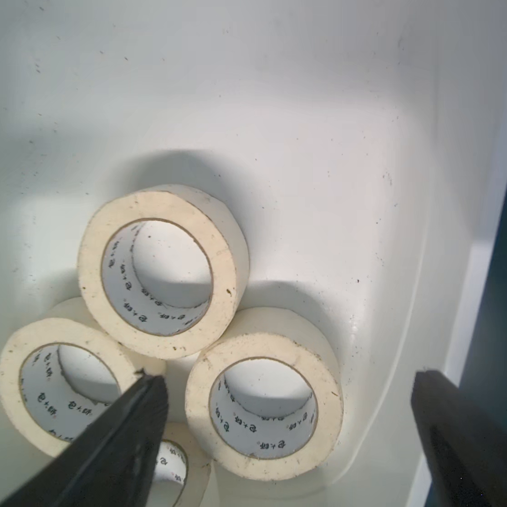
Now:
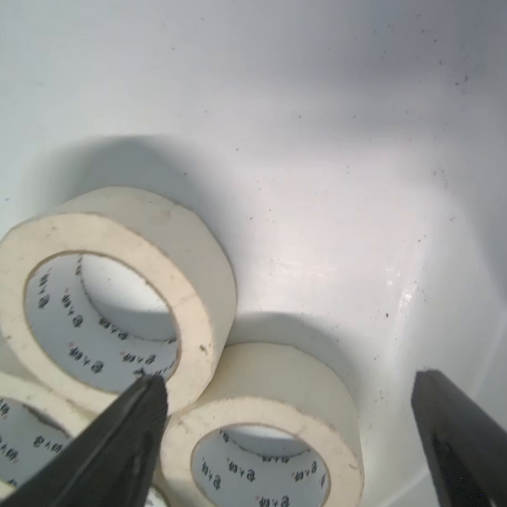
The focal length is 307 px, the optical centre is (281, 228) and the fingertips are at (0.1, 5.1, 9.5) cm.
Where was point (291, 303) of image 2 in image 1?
[288, 273]
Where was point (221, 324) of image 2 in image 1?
[241, 279]
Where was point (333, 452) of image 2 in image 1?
[320, 380]
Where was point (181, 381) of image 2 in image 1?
[210, 321]
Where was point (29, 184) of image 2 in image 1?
[104, 183]
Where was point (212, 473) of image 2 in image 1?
[222, 418]
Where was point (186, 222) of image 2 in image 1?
[220, 206]
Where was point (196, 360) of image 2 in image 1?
[222, 301]
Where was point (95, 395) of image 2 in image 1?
[142, 337]
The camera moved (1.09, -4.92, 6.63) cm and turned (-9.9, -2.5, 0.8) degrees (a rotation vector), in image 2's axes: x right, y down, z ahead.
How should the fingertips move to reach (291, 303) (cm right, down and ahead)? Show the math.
In image 1: (288, 273)
Lens distortion: small
Corrected for the turn = (288, 273) rotated by (9.9, 2.5, -0.8) degrees = (302, 219)
Disparity in y = 219 - 303 = -84 px
Pixels from centre = 219 - 228 = -9 px
Depth = (focal length * move down - pixels from centre * move ahead) / disparity = (307 * (-4.92) - (-9) * 6.63) / (-84) = (-1510.44 - (-59.67)) / (-84) = -1450.77 / (-84) = 17.3 cm
Right of the camera: about 0.5 cm
Down from the camera: about 3.9 cm
Offset = (right, down, depth) - fingertips = (0.5, 3.9, 17.3) - (0.1, 5.1, 9.5) = (0.4, -1.2, 7.8) cm
Would the fingertips close on that exact spot? no
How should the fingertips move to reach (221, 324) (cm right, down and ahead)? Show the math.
In image 1: (241, 279)
Lens distortion: small
Corrected for the turn = (241, 279) rotated by (9.9, 2.5, -0.8) degrees = (255, 226)
Disparity in y = 226 - 324 = -98 px
Pixels from centre = 226 - 228 = -2 px
Depth = (focal length * move down - pixels from centre * move ahead) / disparity = (307 * (-4.92) - (-2) * 6.63) / (-98) = (-1510.44 - (-13.26)) / (-98) = -1497.18 / (-98) = 15.3 cm
Right of the camera: about -3.0 cm
Down from the camera: about 4.5 cm
Offset = (right, down, depth) - fingertips = (-3.0, 4.5, 15.3) - (0.1, 5.1, 9.5) = (-3.1, -0.6, 5.8) cm
Would the fingertips close on that exact spot? no
